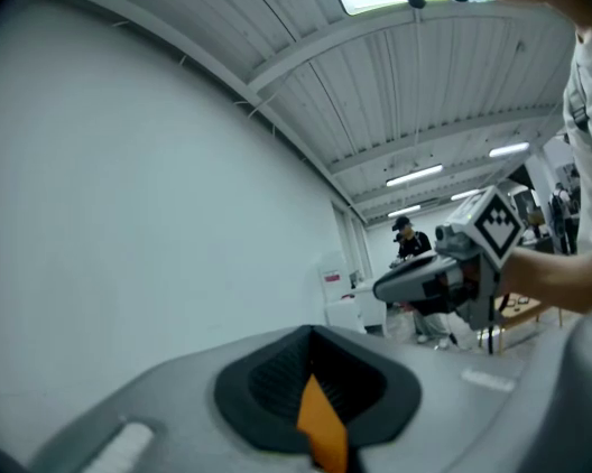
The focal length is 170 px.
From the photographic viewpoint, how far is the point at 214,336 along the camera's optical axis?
786mm

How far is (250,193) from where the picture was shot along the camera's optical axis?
1.40 m

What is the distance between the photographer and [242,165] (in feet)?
4.59

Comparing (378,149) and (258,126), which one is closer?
(258,126)

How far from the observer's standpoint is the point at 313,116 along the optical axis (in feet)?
6.56

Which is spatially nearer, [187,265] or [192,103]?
[187,265]

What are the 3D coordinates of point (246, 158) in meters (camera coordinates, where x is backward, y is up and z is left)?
(-1.460, 0.719, 0.459)

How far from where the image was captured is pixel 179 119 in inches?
35.29

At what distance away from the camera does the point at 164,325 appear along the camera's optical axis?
1.940ft

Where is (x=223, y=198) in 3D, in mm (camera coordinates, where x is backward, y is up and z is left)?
(-1123, 265, 504)

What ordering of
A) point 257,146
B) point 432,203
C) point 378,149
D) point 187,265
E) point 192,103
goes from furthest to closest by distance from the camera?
point 432,203 > point 378,149 > point 257,146 > point 192,103 > point 187,265

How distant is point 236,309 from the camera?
96.4 centimetres

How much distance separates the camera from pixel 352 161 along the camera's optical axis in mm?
2917

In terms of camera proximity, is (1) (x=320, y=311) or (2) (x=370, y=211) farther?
(2) (x=370, y=211)

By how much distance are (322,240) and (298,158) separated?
55.06 inches

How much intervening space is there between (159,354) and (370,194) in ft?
16.32

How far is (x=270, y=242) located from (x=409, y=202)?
5126mm

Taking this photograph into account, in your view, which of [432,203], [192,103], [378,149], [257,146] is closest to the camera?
[192,103]

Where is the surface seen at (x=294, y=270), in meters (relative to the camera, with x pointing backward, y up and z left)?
(-1.659, -0.341, 0.017)

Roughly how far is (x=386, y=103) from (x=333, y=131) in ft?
2.81

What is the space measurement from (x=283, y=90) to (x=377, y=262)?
16.725 ft

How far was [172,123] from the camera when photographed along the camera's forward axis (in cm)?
84.3

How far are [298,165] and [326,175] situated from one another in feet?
2.47
